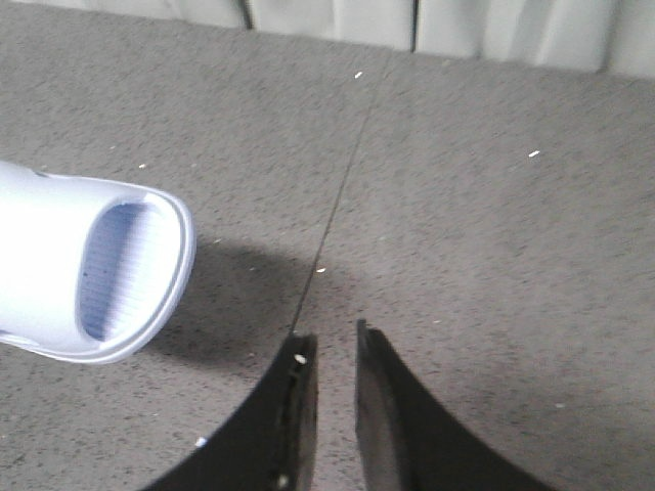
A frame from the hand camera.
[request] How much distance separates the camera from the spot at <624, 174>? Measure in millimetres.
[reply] 453 mm
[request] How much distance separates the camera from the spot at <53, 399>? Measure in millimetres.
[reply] 402 mm
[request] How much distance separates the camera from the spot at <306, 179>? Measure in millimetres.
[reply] 487 mm
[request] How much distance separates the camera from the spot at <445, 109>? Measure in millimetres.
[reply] 513 mm
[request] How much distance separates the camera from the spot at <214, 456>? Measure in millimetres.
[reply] 69 mm
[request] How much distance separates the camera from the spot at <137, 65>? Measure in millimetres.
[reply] 596 mm
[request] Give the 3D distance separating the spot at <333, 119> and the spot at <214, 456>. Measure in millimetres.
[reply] 479 mm
